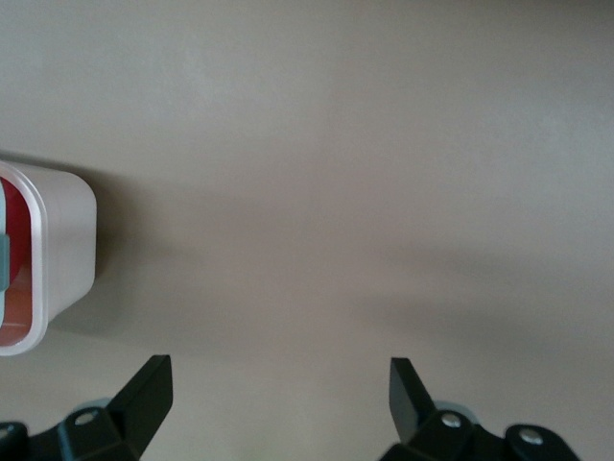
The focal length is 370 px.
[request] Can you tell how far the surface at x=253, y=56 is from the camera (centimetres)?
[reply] Estimated at 48.4 centimetres.
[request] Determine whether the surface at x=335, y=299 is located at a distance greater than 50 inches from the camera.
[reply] no
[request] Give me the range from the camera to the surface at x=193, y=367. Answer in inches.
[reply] That's 23.4 inches.
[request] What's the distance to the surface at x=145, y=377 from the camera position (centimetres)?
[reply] Roughly 13.3 centimetres from the viewpoint.
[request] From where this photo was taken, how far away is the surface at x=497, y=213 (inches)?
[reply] Approximately 19.7 inches.
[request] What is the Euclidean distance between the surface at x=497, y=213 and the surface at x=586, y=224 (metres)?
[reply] That's roughly 0.119 metres.
